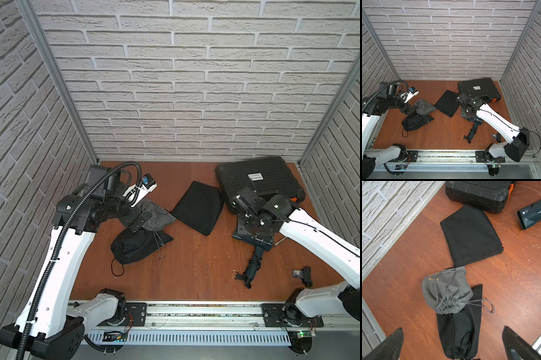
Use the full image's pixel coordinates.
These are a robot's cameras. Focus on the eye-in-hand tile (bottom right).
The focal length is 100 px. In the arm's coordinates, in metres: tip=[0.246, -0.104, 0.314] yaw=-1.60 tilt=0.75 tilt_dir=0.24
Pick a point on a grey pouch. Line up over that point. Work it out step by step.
Grey pouch: at (445, 289)
Spot straight below the gripper: (471, 309)
Gap right in the image: about -0.059 m
Gap up in the image: about 0.052 m
Image right, in the arm's axes = (cos(yaw), sin(yaw)) = (cos(-1.60), sin(-1.60)) = (-0.029, -1.000)
Image up, in the arm's axes = (-sin(yaw), cos(yaw)) = (1.000, -0.029)
Move = gap right * image right + gap up * image up = -0.059 * (-0.029, -1.000) + 0.052 * (1.000, -0.029) = (0.054, 0.057) m
Target = tip + move = (0.246, -0.104) + (0.054, 0.057) = (0.300, -0.047) m
Distance to move = sqrt(0.054^2 + 0.057^2) = 0.079 m
Lined up to begin with (within 0.02 m)? 0.079 >= 0.02, so no
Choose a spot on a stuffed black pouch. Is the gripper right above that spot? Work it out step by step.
Stuffed black pouch: at (458, 329)
Spot straight below the gripper: (471, 309)
Gap right in the image: about -0.041 m
Gap up in the image: about -0.055 m
Image right, in the arm's axes = (cos(yaw), sin(yaw)) = (cos(-1.60), sin(-1.60)) = (-0.029, -1.000)
Image up, in the arm's axes = (-sin(yaw), cos(yaw)) = (1.000, -0.029)
Move = gap right * image right + gap up * image up = -0.041 * (-0.029, -1.000) + (-0.055) * (1.000, -0.029) = (-0.054, 0.043) m
Target = tip + move = (0.246, -0.104) + (-0.054, 0.043) = (0.192, -0.061) m
Distance to move = sqrt((-0.054)^2 + 0.043^2) = 0.069 m
Lined up (within 0.02 m)? 0.069 >= 0.02, so no
